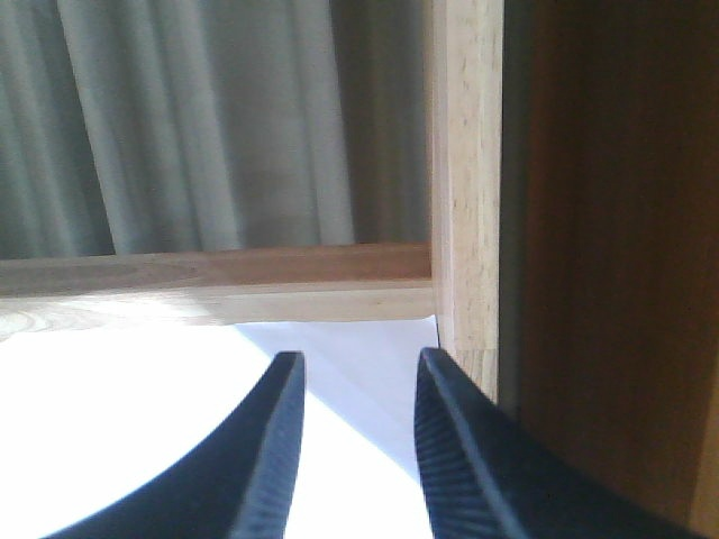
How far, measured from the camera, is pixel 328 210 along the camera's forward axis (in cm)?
66.7

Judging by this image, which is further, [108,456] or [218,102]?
[218,102]

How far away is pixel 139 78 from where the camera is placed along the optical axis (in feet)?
2.03

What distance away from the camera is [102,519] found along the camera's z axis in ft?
0.20

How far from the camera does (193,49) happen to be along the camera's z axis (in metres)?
0.60

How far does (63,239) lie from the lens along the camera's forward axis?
679 millimetres

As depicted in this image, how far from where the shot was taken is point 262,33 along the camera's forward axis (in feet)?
2.02

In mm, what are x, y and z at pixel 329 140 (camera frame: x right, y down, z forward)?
(-32, -126, 633)

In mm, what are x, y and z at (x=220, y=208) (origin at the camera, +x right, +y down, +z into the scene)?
(-163, -52, 666)

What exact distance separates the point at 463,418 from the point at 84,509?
0.33 meters

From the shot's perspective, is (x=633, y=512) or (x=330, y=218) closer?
(x=633, y=512)

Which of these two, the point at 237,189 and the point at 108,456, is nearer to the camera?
the point at 108,456

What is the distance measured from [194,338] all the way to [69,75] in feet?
1.24

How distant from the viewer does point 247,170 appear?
0.65 metres

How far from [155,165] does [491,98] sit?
553 mm

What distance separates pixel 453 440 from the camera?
0.288ft

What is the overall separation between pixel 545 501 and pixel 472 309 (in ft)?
0.43
